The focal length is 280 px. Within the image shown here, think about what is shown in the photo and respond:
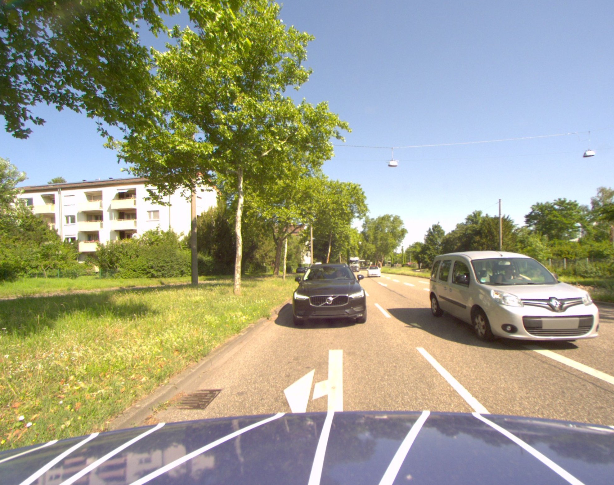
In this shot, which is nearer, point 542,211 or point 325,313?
point 325,313

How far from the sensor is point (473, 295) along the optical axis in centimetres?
520

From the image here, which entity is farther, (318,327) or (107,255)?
(107,255)

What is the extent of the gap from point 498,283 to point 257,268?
44275 millimetres

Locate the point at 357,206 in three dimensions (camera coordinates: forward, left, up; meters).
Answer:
(28.56, -5.32, 3.50)

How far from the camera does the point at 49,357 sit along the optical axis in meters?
5.02

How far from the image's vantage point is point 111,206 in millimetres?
41048

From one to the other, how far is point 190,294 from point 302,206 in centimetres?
1277

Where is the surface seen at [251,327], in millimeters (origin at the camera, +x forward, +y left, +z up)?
(7212, 1386, -2201)

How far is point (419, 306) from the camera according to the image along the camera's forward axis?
33.5 feet

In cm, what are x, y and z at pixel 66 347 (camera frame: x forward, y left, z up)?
(540, 434, -194)

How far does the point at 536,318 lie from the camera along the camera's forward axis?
4.21 m

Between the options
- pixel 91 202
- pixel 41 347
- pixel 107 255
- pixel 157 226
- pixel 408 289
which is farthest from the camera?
pixel 91 202

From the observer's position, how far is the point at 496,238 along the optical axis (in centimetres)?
4073

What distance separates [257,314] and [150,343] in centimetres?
346

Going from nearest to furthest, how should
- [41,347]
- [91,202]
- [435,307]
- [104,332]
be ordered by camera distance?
1. [41,347]
2. [104,332]
3. [435,307]
4. [91,202]

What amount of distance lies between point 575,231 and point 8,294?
65553mm

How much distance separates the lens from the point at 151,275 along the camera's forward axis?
91.9ft

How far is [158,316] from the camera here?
26.7 ft

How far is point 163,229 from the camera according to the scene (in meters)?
38.4

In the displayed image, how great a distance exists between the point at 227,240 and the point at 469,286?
111 ft

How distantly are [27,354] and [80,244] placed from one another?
44.2 meters

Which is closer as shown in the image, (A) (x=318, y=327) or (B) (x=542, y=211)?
(A) (x=318, y=327)
